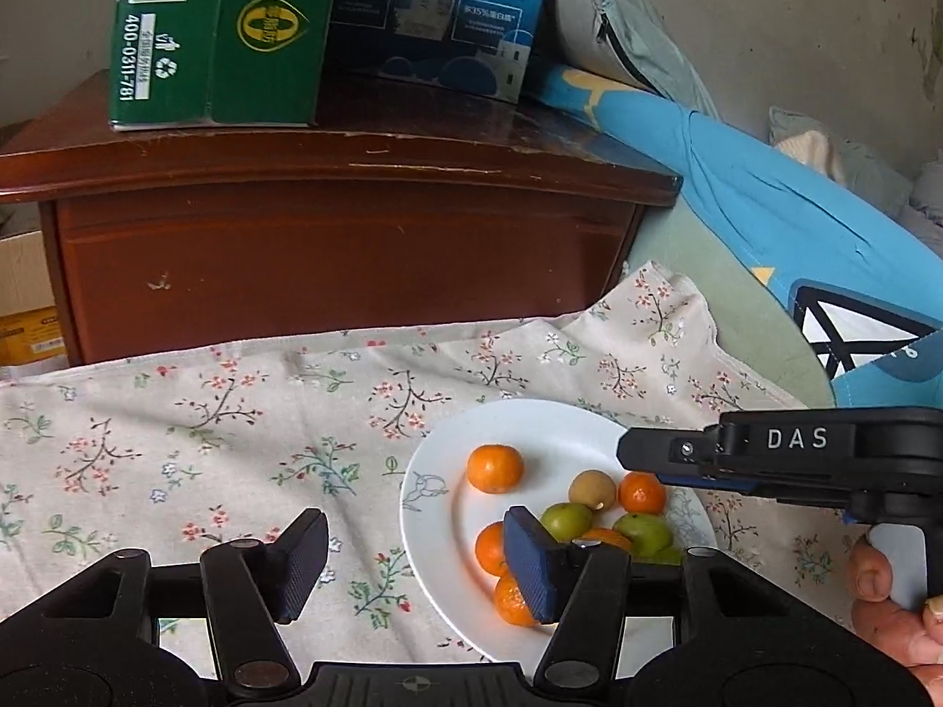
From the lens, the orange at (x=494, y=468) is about 30 cm away.
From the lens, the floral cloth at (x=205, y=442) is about 29 cm away.
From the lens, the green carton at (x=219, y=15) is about 20 cm away.
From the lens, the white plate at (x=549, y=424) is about 35 cm away.
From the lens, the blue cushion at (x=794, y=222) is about 29 cm away.
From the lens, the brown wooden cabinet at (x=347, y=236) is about 33 cm away.
